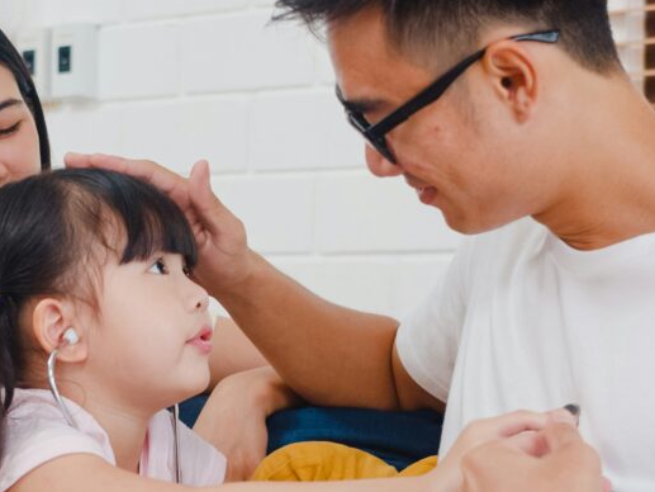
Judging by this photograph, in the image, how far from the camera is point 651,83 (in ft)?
8.39

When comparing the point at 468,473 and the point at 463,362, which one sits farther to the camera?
the point at 463,362

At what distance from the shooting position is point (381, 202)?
2485mm

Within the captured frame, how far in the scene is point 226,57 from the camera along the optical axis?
263cm

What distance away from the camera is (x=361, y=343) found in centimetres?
183

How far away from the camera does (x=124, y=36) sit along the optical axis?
2736 millimetres

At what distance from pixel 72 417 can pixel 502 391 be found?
1.57 feet

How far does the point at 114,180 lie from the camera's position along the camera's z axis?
1511 millimetres

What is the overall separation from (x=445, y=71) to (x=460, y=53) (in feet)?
0.07

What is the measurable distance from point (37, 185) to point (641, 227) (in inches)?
26.7

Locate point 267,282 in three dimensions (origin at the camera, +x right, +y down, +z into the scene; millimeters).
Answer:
(-80, 48, 1742)

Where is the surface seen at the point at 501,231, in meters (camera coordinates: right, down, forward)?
(0.21, -0.02, 1.65)

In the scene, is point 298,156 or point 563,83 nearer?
point 563,83

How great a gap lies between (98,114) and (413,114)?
1521mm

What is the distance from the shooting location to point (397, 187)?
8.08 feet

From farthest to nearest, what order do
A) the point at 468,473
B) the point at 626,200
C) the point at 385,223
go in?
the point at 385,223
the point at 626,200
the point at 468,473

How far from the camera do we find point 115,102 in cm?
273

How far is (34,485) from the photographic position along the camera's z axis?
4.33 ft

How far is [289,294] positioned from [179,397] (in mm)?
325

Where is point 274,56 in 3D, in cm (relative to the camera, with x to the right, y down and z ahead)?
(-11, -37, 258)

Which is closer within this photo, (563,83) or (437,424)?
(563,83)

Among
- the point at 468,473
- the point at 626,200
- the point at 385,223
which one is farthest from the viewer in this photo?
the point at 385,223

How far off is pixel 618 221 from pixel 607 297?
0.08m
